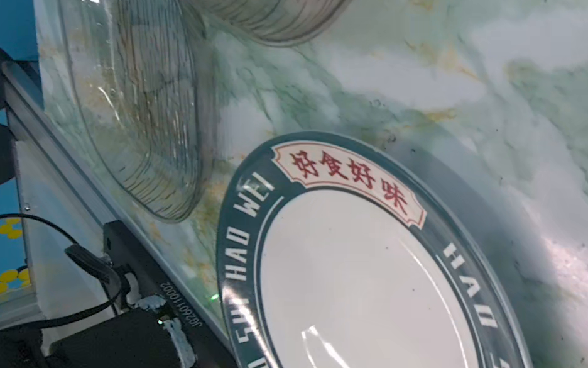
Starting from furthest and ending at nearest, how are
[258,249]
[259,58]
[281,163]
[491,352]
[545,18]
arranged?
[258,249] → [259,58] → [281,163] → [491,352] → [545,18]

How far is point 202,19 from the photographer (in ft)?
0.80

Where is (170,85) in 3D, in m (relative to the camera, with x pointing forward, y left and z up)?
(0.282, 0.064, 0.052)

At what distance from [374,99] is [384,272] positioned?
0.224ft

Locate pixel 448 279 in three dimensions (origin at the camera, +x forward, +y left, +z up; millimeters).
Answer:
(145, -56, -33)

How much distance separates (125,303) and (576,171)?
1.164 ft

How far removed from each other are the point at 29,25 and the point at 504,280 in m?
0.51

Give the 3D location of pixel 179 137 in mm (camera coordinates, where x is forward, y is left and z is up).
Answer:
(289, 61, 25)

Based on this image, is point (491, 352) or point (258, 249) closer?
point (491, 352)

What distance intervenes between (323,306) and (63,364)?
178 millimetres

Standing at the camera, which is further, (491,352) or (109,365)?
(109,365)

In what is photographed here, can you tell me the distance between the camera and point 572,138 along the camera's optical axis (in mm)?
105

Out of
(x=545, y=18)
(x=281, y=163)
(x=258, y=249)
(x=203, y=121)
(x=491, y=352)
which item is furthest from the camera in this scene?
(x=203, y=121)

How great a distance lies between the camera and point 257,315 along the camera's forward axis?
0.822 feet

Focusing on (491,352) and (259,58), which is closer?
(491,352)

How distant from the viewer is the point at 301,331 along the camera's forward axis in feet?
0.75

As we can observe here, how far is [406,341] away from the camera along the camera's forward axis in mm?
174

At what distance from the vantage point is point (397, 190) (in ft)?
0.48

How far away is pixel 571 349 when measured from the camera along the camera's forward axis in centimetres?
11.7

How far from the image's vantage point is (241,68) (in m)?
0.23

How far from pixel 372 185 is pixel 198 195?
0.14 metres

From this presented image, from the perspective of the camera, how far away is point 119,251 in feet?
1.27
